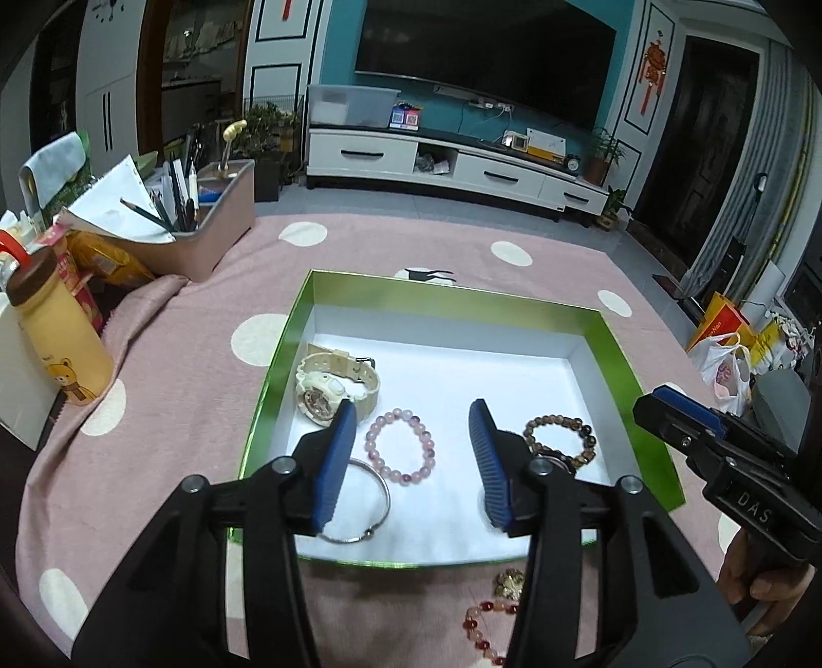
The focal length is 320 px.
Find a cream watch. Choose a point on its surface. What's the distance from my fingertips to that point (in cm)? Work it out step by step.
Where the fingertips would meet: at (410, 408), depth ≈ 13.1 cm
Cream watch: at (321, 393), depth ≈ 20.1 cm
Ahead = object depth − fingertip depth = 20.1 − 13.1 = 7.0 cm
Right of the fingertips ≈ -5.9 cm
Down from the fingertips ≈ 1.0 cm
Total distance = √(ahead² + right² + down²) = √(7.0² + (-5.9)² + 1.0²) = 9.2 cm
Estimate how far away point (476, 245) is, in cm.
47.8
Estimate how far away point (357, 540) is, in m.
0.164
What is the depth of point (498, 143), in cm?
181.1
